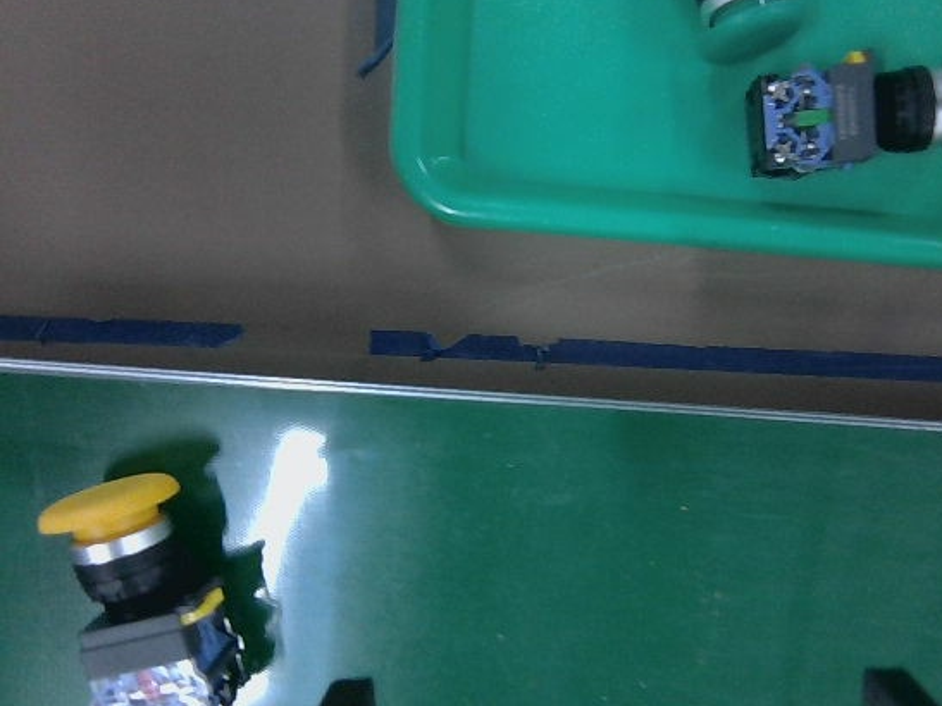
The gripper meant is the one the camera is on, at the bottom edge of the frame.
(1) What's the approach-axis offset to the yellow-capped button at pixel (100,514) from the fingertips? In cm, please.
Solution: About 7.9 cm
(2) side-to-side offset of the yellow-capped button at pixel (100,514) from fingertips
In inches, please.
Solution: Left by 5.8 in
